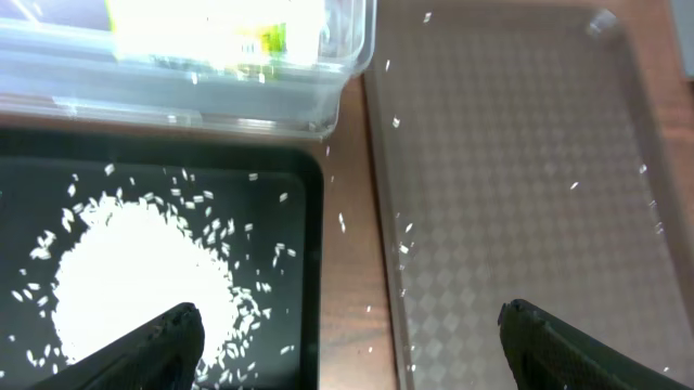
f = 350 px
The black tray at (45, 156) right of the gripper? no
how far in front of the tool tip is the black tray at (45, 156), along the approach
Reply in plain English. Counting only the direction the gripper points, the black tray at (45, 156) is ahead of the jaw tips by 171 mm.
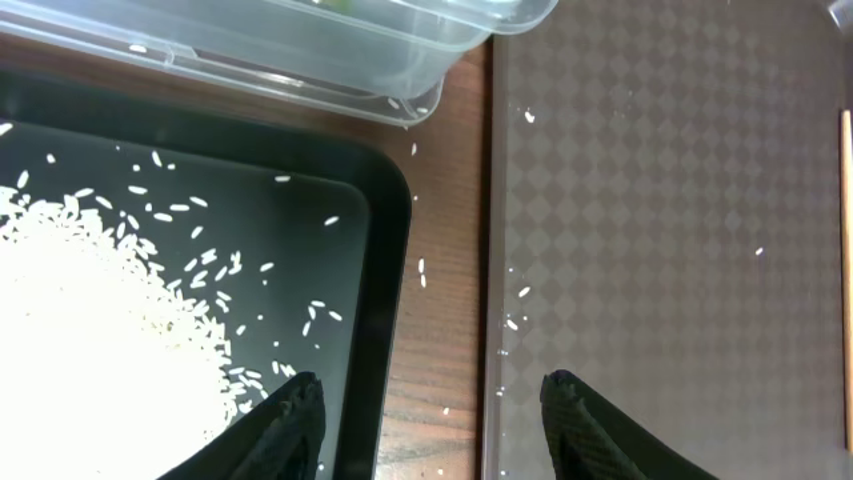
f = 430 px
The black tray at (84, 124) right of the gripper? no
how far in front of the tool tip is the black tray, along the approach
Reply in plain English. Counting only the direction the gripper points, the black tray is ahead of the jaw tips by 103 mm.
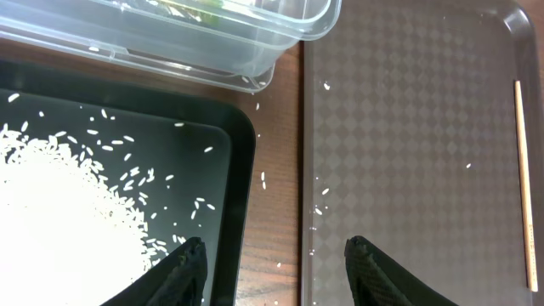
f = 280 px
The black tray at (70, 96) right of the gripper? no
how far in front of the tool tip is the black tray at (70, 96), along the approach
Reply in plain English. Counting only the direction the gripper points, the black tray at (70, 96) is ahead of the jaw tips by 115 mm.
